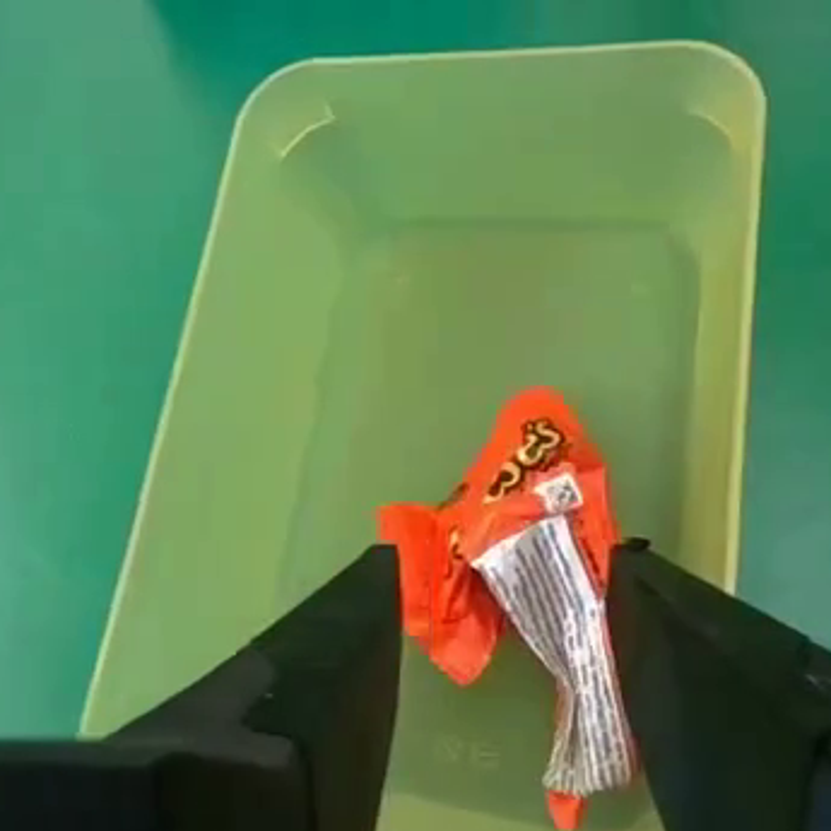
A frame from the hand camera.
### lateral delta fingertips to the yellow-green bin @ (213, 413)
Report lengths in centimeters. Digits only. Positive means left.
6.5

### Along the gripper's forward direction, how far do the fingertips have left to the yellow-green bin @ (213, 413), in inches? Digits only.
3.4

